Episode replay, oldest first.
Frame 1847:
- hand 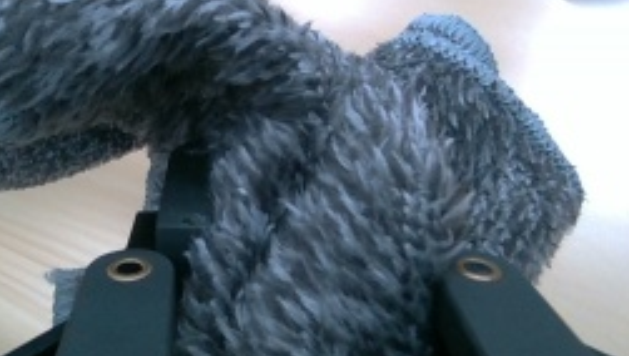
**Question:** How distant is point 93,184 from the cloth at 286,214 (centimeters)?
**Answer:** 20.8 centimetres

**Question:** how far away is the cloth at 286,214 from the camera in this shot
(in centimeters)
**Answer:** 8.0 centimetres

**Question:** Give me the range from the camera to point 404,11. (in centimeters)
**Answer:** 35.6 centimetres

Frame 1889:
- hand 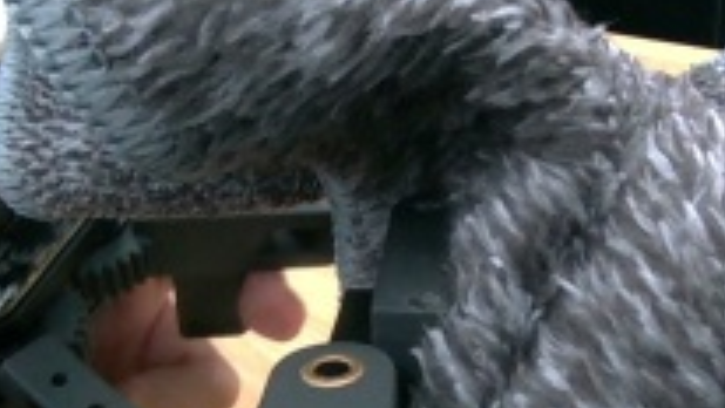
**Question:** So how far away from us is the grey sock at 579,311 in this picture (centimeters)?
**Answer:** 7.3 centimetres

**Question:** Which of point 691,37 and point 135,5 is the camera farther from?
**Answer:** point 691,37

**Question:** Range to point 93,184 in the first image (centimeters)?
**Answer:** 25.9 centimetres

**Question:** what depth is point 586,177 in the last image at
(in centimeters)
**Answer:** 7.8 centimetres

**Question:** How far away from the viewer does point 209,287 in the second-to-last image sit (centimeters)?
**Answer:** 7.6 centimetres

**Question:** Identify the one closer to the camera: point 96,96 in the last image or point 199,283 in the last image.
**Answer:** point 96,96 in the last image

